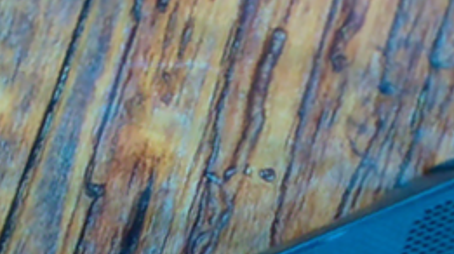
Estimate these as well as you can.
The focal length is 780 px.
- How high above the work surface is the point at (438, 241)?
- 5.4 centimeters
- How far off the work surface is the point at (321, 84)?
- 0.0 centimeters
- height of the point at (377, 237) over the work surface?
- 5.4 centimeters
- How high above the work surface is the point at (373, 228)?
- 5.4 centimeters
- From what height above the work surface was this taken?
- 32.9 centimeters
